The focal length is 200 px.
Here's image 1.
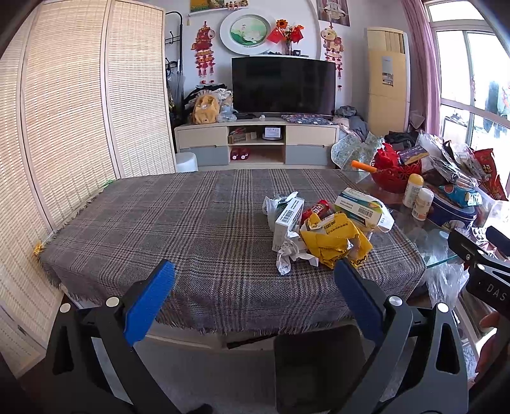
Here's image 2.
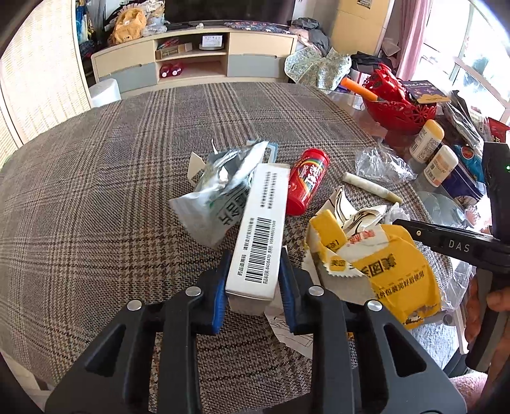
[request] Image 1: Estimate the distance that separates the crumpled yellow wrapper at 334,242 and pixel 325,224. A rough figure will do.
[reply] It's about 5 centimeters.
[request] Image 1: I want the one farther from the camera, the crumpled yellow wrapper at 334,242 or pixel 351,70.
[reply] The more distant is pixel 351,70.
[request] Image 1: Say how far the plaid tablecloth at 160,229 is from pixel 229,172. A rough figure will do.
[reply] Close to 37 centimeters.
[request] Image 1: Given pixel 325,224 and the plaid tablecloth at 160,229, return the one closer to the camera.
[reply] Pixel 325,224, I think.
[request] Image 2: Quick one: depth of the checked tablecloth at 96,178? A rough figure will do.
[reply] The camera is 20 centimeters from the checked tablecloth at 96,178.
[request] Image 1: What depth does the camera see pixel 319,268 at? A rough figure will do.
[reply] Pixel 319,268 sits about 31 centimeters away.
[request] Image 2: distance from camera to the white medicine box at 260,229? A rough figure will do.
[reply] That's 11 centimeters.
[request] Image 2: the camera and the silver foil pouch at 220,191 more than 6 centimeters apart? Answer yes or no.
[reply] yes
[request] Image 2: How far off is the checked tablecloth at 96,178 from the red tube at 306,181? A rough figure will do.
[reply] About 26 centimeters.
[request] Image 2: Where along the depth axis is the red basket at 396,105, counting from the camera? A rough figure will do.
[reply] I'd say 29 centimeters.
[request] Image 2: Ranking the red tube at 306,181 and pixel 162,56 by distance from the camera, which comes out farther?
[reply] Pixel 162,56 is the more distant one.
